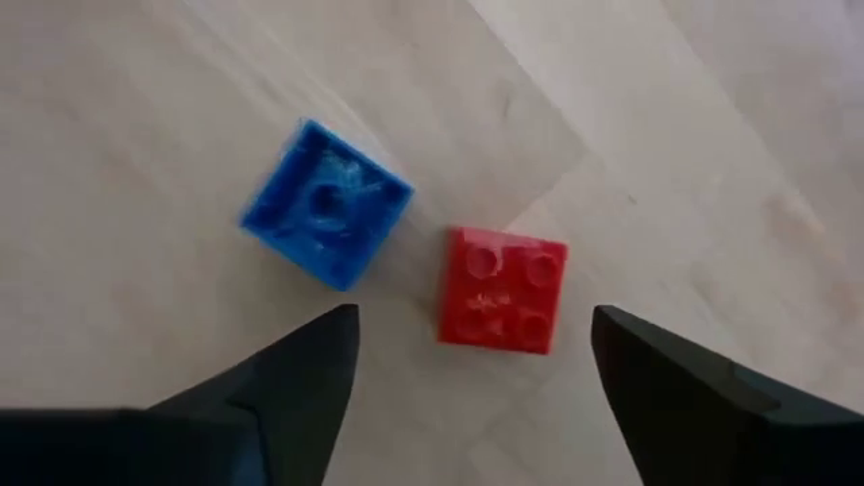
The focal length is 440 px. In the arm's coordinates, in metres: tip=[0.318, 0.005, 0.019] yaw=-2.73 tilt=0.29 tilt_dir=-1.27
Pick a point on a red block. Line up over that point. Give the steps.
Red block: pixel (502, 292)
Going straight down, the gripper lands at: (473, 312)
Offset right in the picture ≈ 0.009 m
Offset up in the picture ≈ 0.005 m
Picture right, in the arm's axes = (cos(yaw), sin(yaw)) = (cos(-2.73), sin(-2.73)) = (-0.916, -0.400)
Picture up, in the arm's axes = (-sin(yaw), cos(yaw)) = (0.400, -0.916)
Move = offset right × picture right + offset up × picture up = 0.009 × (-0.916, -0.400) + 0.005 × (0.400, -0.916) = (-0.006, -0.008) m
New position = tip + move = (0.318, 0.005) + (-0.006, -0.008) = (0.312, -0.003) m
Distance to move = √((-0.006)² + (-0.008)²) = 0.010 m
Lined up before moving (within 0.02 m)? 0.010 < 0.02, so yes
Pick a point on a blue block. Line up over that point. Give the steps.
Blue block: pixel (326, 204)
Going straight down, the gripper lands at: (473, 312)
Offset right in the picture ≈ -0.038 m
Offset up in the picture ≈ 0.028 m
Picture right, in the arm's axes = (cos(yaw), sin(yaw)) = (cos(-2.73), sin(-2.73)) = (-0.916, -0.400)
Picture up, in the arm's axes = (-sin(yaw), cos(yaw)) = (0.400, -0.916)
Move = offset right × picture right + offset up × picture up = -0.038 × (-0.916, -0.400) + 0.028 × (0.400, -0.916) = (0.046, -0.010) m
New position = tip + move = (0.318, 0.005) + (0.046, -0.010) = (0.364, -0.005) m
Distance to move = √(0.046² + (-0.010)²) = 0.047 m
Lined up before moving (within 0.02 m)? 0.047 ≥ 0.02, so no
